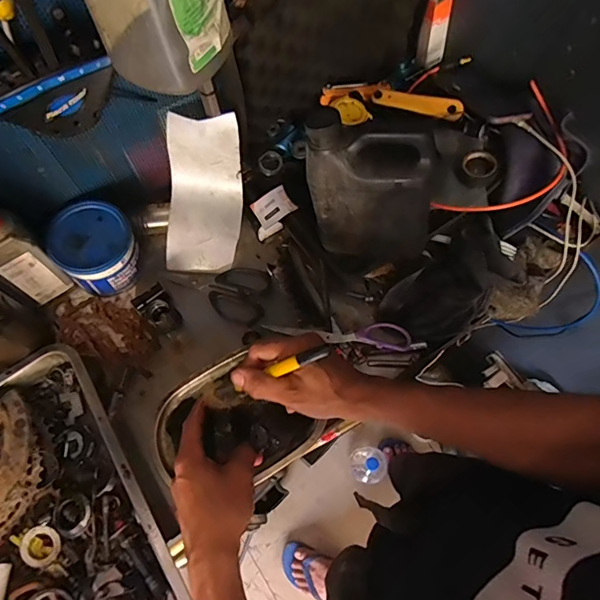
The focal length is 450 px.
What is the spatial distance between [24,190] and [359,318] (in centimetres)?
45.5

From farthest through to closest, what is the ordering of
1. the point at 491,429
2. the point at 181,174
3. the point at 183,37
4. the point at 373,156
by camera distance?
the point at 181,174 → the point at 373,156 → the point at 491,429 → the point at 183,37

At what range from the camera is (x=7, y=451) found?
0.51 m

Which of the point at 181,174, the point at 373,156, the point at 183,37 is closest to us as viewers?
the point at 183,37

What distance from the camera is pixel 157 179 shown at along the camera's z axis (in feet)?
2.19

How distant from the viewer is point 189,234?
0.66m

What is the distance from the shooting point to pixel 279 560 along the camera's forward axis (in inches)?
49.82

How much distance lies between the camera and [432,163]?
445 millimetres

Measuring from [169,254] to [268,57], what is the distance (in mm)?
297

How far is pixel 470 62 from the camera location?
0.69 m

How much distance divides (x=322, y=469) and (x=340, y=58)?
1.08 metres

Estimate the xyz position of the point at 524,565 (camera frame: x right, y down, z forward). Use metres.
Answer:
(0.148, 0.175, 0.299)

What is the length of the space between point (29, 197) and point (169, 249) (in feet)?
0.60

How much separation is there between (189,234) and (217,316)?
0.415 ft

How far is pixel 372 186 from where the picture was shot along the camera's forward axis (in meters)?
0.47

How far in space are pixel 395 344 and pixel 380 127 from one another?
12.59 inches

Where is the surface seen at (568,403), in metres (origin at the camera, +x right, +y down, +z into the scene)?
(0.225, 0.086, 0.380)

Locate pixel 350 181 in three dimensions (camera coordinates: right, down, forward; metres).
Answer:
(0.053, -0.122, 0.468)

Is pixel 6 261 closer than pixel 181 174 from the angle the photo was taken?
Yes

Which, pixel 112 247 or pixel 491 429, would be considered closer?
pixel 491 429

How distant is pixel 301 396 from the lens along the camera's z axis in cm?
44.4

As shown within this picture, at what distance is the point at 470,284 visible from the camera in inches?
23.34

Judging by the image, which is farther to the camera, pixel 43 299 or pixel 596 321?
pixel 596 321
